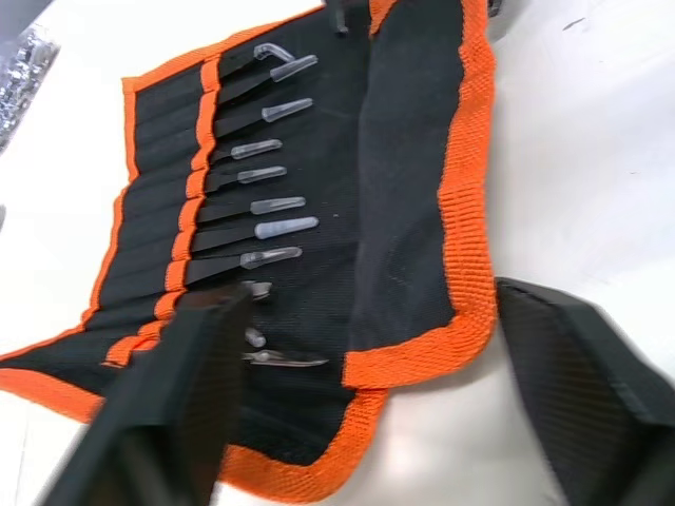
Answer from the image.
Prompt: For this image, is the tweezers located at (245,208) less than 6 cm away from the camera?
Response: nope

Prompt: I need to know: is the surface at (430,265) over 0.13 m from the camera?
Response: nope

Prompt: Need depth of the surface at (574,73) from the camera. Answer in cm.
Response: 13 cm

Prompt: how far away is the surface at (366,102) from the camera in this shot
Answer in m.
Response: 0.14 m

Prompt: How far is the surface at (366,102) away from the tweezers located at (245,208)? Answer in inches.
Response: 2 in

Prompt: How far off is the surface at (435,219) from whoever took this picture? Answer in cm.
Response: 10 cm

